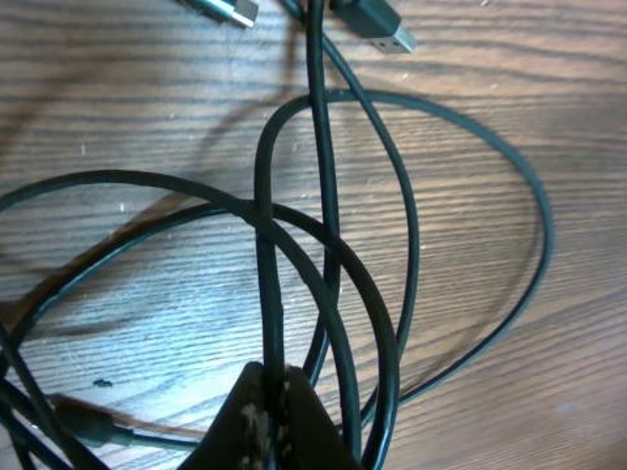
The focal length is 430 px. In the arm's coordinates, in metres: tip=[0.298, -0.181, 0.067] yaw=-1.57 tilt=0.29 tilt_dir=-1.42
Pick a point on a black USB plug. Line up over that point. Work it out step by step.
Black USB plug: pixel (382, 33)
Where the gripper would land: (221, 244)
Error right in the image: about 0.055 m
Error up in the image: about 0.075 m
Image right, in the arm's axes = (cos(yaw), sin(yaw)) = (cos(-1.57), sin(-1.57)) = (0.001, -1.000)
Image up, in the arm's axes = (-sin(yaw), cos(yaw)) = (1.000, 0.001)
Move = error right * image right + error up * image up = 0.055 * (0.001, -1.000) + 0.075 * (1.000, 0.001) = (0.075, -0.055) m
New position = tip + move = (0.298, -0.181) + (0.075, -0.055) = (0.373, -0.236) m
Length of the move = sqrt(0.075^2 + (-0.055)^2) = 0.093 m
Lined up before moving (within 0.02 m)? 0.093 >= 0.02, so no
